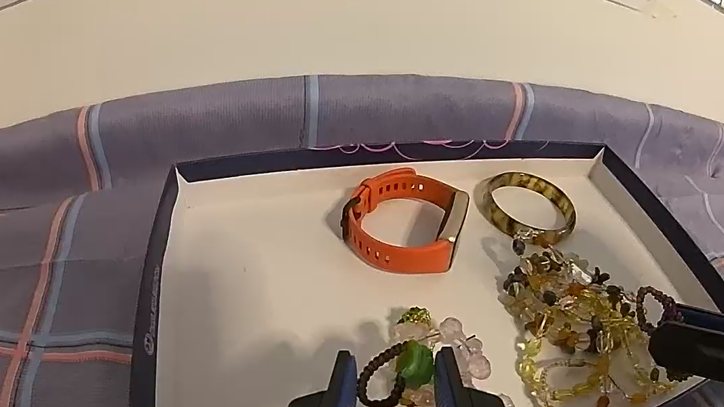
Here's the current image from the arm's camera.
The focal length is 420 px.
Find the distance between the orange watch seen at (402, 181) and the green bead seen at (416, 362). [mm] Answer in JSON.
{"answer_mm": 134}
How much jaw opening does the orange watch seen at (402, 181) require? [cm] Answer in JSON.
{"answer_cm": 5.9}
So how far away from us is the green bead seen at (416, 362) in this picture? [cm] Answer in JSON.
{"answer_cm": 12.6}
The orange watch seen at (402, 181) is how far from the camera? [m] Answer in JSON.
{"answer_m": 0.236}
